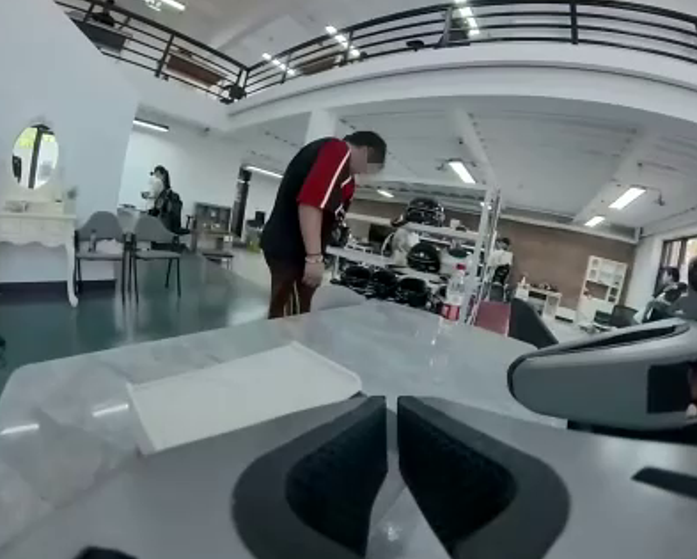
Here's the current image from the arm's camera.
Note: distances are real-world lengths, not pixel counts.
distance from pixel 211,355 to pixel 268,91?
Answer: approximately 4.19m
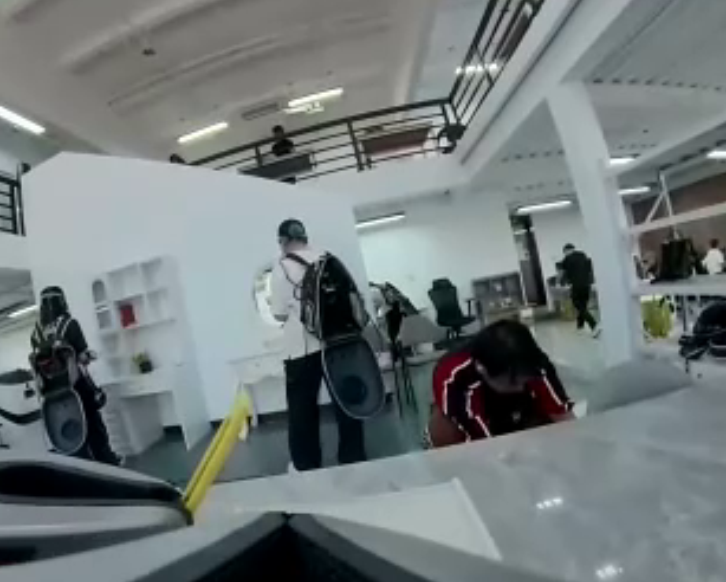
distance from pixel 93,282 to pixel 280,445?
Answer: approximately 2.73m
